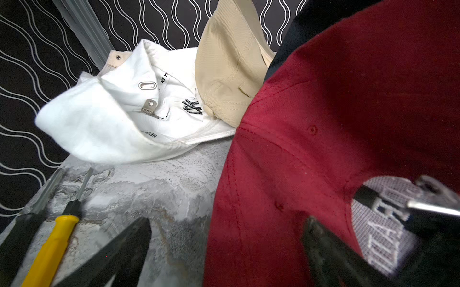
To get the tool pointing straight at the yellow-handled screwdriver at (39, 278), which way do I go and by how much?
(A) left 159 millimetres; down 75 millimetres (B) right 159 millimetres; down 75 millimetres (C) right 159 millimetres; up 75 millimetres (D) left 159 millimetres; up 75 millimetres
A
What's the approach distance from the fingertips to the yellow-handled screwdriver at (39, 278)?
8 millimetres
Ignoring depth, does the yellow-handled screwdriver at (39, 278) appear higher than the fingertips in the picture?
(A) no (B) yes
A
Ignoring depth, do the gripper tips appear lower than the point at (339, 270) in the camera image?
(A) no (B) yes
A
